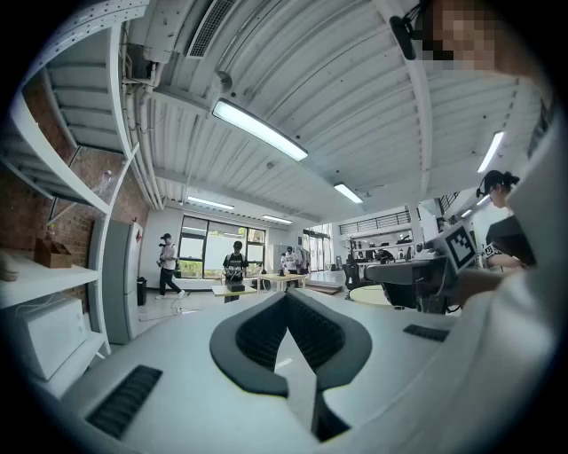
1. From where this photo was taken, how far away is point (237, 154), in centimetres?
203.2
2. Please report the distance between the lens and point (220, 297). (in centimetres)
338.7
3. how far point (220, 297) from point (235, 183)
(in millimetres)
3194
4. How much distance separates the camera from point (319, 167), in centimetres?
234.7
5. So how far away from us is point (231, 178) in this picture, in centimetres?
269.9
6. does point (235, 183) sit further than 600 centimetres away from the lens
No.
